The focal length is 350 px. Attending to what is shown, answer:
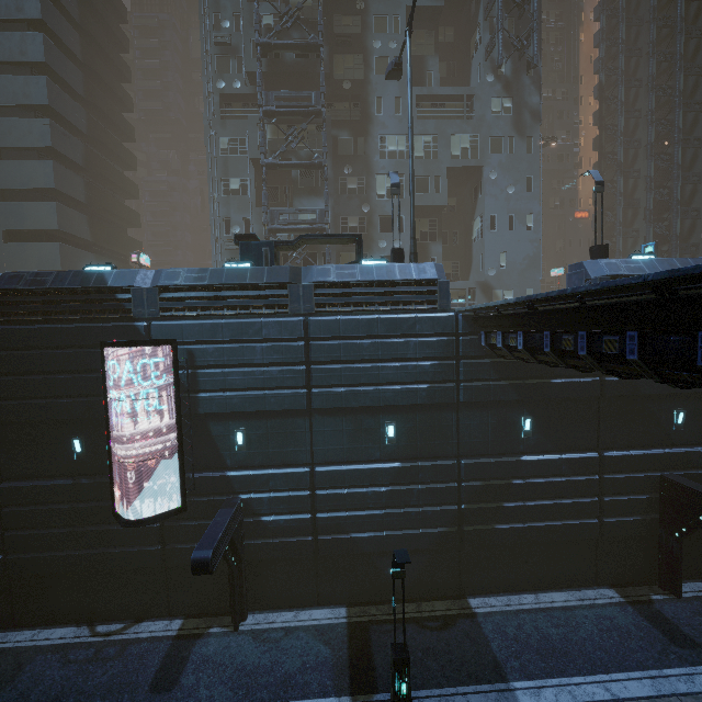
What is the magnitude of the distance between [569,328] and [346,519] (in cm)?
1071

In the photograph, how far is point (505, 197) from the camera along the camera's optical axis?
28.1m

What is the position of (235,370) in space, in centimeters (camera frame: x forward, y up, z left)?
(1362, -75, 449)

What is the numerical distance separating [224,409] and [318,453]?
13.5ft

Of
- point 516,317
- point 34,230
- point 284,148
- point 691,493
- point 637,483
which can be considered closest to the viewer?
point 516,317

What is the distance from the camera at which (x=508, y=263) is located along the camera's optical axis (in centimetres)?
2841

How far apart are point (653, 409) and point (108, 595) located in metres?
23.7

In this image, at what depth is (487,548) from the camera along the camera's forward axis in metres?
14.8

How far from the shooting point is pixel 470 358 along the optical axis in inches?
563

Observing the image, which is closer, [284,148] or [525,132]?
[284,148]

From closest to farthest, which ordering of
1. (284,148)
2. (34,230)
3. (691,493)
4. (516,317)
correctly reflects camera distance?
(516,317)
(691,493)
(284,148)
(34,230)

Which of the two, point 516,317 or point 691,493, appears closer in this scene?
point 516,317

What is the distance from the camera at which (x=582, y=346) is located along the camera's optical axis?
315 inches

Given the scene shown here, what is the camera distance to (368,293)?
46.9ft

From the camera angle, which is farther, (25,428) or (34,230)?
(34,230)

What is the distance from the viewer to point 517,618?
44.9 ft

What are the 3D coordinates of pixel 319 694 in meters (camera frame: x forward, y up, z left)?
(11.02, -10.79, 0.98)

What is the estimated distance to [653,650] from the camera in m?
12.1

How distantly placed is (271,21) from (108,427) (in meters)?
30.9

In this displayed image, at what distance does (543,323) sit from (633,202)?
40.1m

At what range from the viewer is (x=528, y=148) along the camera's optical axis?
2811 cm

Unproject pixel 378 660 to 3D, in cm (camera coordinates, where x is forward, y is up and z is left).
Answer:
(1209, -1067, -96)

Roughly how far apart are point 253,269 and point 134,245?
98.7ft
